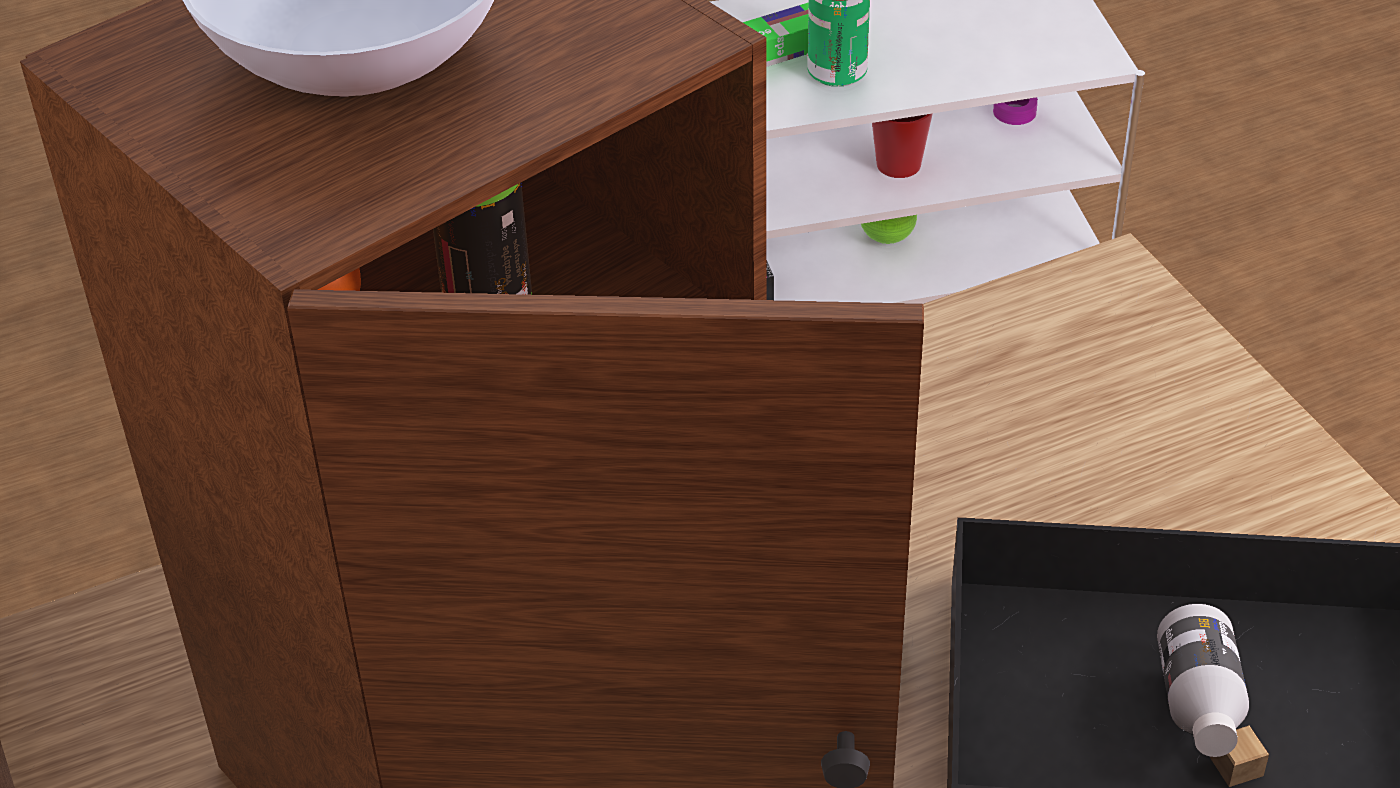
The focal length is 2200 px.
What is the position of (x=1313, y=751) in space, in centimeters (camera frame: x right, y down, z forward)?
(45.6, 26.6, 163.5)

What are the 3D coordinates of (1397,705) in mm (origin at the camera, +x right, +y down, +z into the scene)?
(528, 236, 1665)

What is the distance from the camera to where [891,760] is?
1273mm

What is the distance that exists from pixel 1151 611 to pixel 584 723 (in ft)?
2.078

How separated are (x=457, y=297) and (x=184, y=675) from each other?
763mm

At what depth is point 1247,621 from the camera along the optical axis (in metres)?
1.728

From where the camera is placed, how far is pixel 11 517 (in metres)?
2.974

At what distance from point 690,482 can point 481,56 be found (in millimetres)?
270

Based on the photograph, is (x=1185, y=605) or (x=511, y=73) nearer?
(x=511, y=73)

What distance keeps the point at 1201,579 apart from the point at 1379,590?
0.451 ft

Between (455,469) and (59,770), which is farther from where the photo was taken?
(59,770)

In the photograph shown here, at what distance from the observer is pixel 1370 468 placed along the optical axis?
298.8cm

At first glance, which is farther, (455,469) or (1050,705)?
(1050,705)

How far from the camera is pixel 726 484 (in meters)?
1.123

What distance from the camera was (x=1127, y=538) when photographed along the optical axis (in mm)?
1708

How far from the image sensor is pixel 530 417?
1098 mm

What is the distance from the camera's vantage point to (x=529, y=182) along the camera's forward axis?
1.462 metres

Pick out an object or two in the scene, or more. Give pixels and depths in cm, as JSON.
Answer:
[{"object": "bottle", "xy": [1203, 676], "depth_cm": 158.6}]
